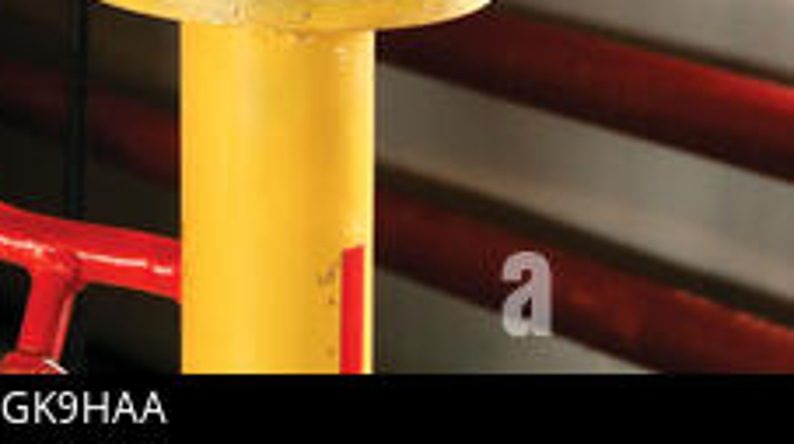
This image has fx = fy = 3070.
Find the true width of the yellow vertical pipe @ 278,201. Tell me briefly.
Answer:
About 0.09 metres.
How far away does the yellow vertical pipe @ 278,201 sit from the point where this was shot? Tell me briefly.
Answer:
It's 1.41 metres away.
